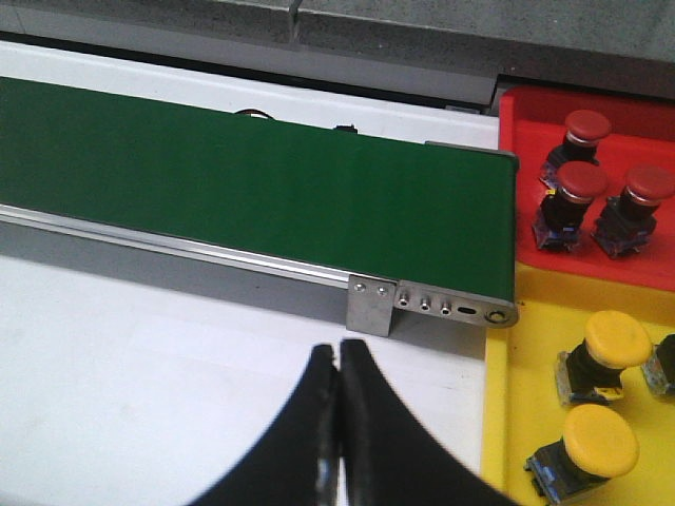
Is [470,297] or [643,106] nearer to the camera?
[470,297]

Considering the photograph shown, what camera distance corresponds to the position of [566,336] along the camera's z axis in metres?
0.400

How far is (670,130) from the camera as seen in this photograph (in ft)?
1.780

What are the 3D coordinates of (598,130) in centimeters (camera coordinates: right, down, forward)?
(22.4, -9.4, 44.3)

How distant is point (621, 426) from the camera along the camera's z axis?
277 millimetres

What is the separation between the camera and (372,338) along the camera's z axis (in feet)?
1.314

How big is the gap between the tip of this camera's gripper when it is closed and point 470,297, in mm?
239

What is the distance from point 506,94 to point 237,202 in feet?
1.088

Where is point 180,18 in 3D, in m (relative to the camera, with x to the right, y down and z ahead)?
(-0.171, -0.248, 0.583)

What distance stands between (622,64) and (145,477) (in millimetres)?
534

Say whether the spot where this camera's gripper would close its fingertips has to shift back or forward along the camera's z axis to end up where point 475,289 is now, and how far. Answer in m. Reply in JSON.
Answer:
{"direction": "forward", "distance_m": 0.228}

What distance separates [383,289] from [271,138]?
0.570 feet

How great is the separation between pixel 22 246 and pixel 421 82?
43.2 centimetres

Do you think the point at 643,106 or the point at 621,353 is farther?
the point at 643,106

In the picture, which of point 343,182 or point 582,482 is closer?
point 582,482

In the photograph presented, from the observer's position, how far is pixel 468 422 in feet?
1.176

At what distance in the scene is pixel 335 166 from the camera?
1.388 feet

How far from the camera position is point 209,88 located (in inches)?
24.22

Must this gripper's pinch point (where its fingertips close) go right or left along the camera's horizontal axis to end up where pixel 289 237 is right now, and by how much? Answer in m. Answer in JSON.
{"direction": "left", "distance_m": 0.035}

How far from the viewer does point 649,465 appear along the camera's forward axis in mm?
338

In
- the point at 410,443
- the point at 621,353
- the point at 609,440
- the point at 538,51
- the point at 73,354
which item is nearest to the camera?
the point at 410,443

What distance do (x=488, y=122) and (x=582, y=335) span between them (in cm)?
27.0

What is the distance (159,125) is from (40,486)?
0.937 feet

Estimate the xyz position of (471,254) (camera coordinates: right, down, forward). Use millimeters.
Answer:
(96, 9, 364)

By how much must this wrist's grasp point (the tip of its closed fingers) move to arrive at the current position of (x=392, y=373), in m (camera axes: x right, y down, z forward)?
(0.040, 0.066, 0.266)

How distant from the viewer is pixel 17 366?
38.2cm

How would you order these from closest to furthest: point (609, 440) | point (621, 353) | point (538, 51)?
point (609, 440)
point (621, 353)
point (538, 51)
